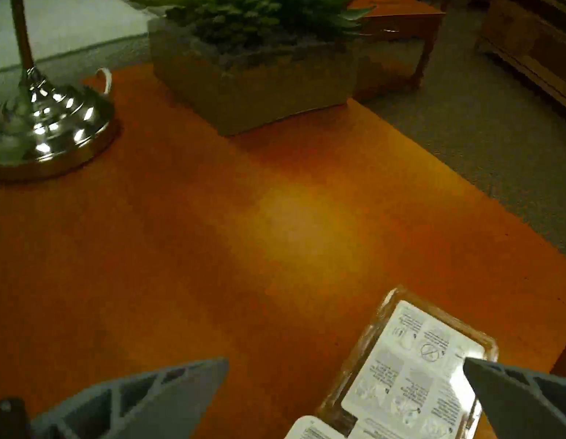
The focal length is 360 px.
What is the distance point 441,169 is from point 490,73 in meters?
2.700

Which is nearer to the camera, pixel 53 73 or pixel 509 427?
pixel 509 427

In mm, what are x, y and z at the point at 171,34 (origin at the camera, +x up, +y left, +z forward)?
(207, 127, 411)

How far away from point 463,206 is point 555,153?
196.8cm

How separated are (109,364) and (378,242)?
9.19 inches

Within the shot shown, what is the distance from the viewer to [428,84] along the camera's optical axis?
213.3 centimetres

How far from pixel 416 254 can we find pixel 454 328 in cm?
9.5

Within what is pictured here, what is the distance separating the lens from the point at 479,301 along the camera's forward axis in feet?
0.917

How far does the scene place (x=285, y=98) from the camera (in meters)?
0.431

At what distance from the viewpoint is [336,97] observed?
485mm

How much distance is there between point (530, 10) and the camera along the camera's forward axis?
7.502ft

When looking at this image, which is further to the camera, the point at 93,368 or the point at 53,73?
the point at 53,73

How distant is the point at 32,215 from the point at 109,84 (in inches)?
7.97

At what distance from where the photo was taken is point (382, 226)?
1.103 ft

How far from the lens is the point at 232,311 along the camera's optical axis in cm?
25.8

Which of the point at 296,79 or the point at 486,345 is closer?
the point at 486,345

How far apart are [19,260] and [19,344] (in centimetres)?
7.6

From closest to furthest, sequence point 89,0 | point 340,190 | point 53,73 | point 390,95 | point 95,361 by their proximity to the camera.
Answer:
point 95,361 < point 340,190 < point 53,73 < point 89,0 < point 390,95

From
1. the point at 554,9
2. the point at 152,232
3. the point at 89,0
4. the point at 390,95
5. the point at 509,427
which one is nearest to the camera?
the point at 509,427

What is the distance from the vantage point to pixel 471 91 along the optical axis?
2.165 metres

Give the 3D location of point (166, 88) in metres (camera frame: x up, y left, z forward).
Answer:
(0.169, 0.152, 0.480)

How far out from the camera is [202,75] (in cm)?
39.9

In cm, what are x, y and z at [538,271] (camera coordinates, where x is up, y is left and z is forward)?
(-4.8, -25.6, 31.3)
